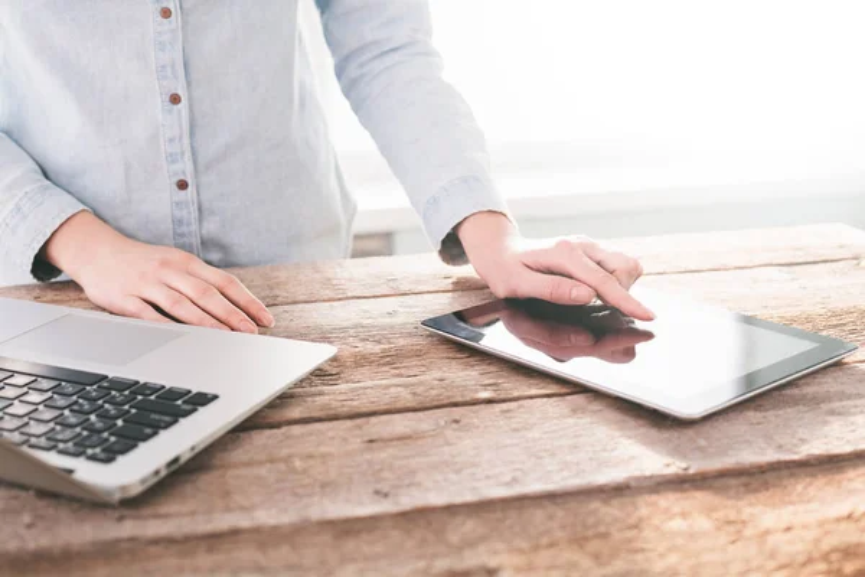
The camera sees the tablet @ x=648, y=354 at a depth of 91.3 centimeters.
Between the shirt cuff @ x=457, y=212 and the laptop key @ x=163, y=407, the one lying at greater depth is the shirt cuff.
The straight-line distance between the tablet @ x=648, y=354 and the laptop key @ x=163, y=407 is 31.4 centimeters.
